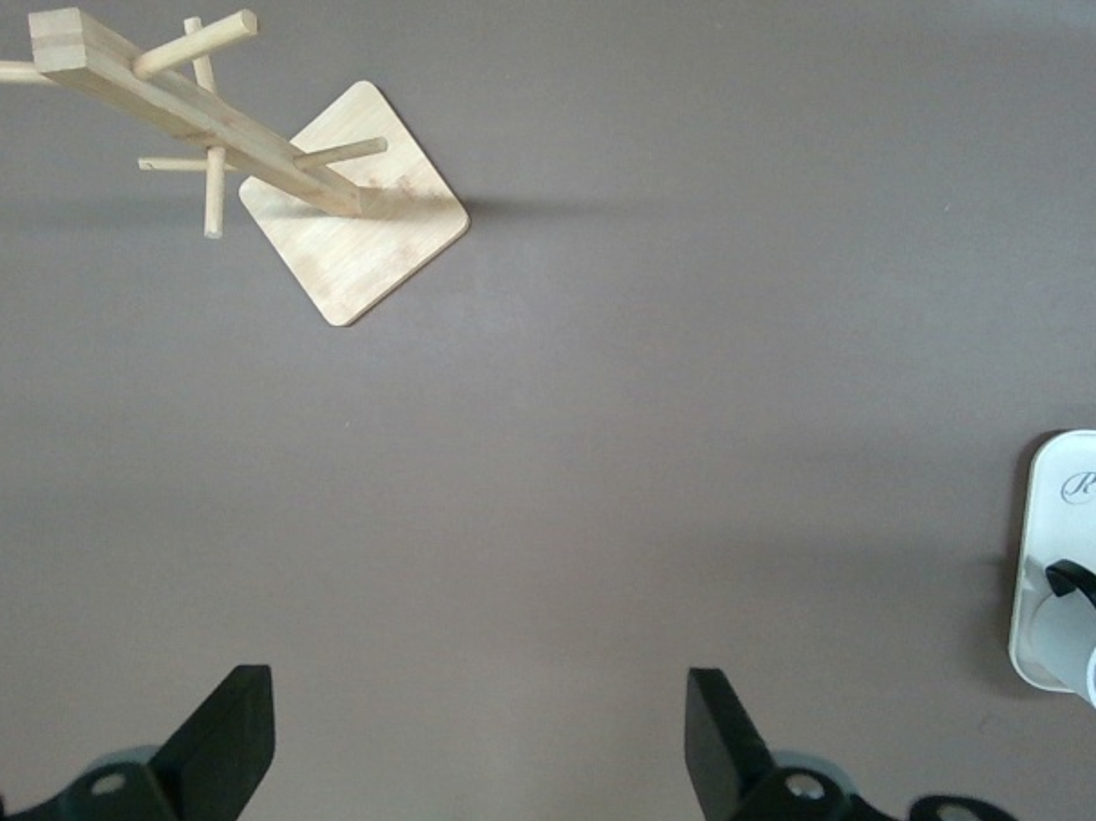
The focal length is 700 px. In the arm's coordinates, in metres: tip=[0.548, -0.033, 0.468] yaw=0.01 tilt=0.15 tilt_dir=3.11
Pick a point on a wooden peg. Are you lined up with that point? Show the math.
Wooden peg: pixel (174, 49)
Going straight down, the gripper lands at: (590, 466)
Offset right in the image ≈ -0.165 m
Offset up in the image ≈ 0.229 m
Image right, in the arm's axes = (cos(yaw), sin(yaw)) = (cos(0.01), sin(0.01)) = (1.000, 0.010)
Image up, in the arm's axes = (-sin(yaw), cos(yaw)) = (-0.010, 1.000)
Move = offset right * image right + offset up * image up = -0.165 * (1.000, 0.010) + 0.229 * (-0.010, 1.000) = (-0.167, 0.227) m
Target = tip + move = (0.548, -0.033) + (-0.167, 0.227) = (0.381, 0.194) m
Distance to move = sqrt((-0.167)^2 + 0.227^2) = 0.282 m
Lined up (within 0.02 m)? 0.282 >= 0.02, so no
